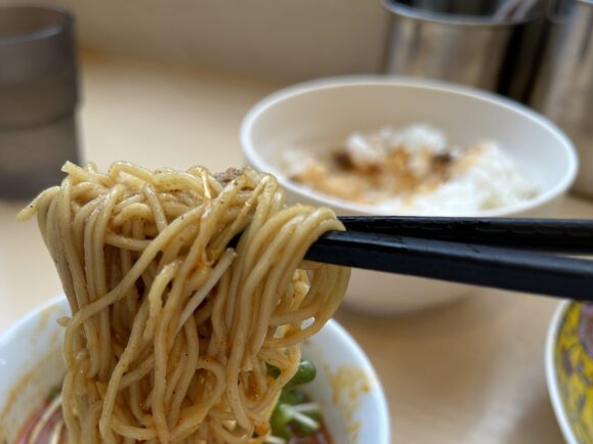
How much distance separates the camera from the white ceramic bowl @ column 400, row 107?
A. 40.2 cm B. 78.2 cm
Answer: A
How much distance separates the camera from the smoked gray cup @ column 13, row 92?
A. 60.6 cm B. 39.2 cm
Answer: B
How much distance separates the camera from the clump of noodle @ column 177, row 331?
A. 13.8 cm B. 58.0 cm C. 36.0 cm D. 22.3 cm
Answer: D
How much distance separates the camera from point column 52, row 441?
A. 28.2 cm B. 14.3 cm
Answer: A
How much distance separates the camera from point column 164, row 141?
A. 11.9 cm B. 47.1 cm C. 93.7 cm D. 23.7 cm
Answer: B
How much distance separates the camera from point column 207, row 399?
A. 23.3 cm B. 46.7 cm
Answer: A
